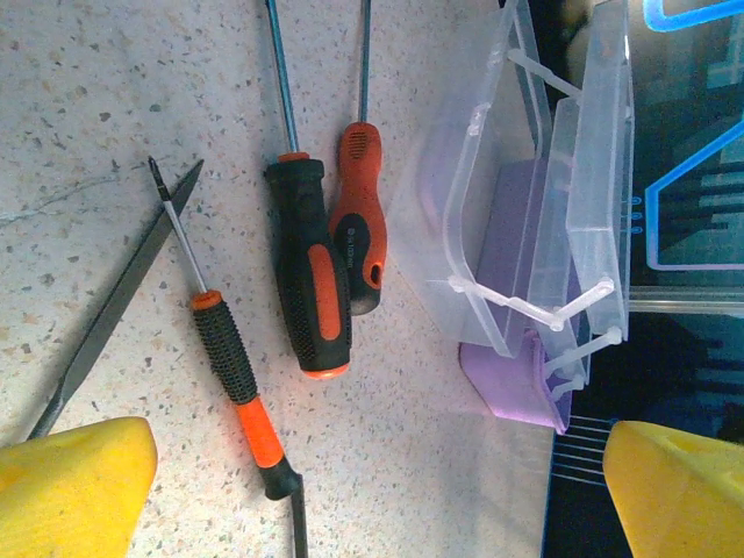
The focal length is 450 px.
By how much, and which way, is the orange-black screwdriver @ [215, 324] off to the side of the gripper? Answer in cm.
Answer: Just about 5.9 cm left.
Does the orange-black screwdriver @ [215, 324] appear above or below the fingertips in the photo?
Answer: The orange-black screwdriver @ [215, 324] appears above the fingertips in the photo.
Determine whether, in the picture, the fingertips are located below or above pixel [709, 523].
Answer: The fingertips appear above pixel [709, 523] in the picture.
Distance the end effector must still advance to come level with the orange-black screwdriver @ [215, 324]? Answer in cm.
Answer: Close to 6.9 cm.
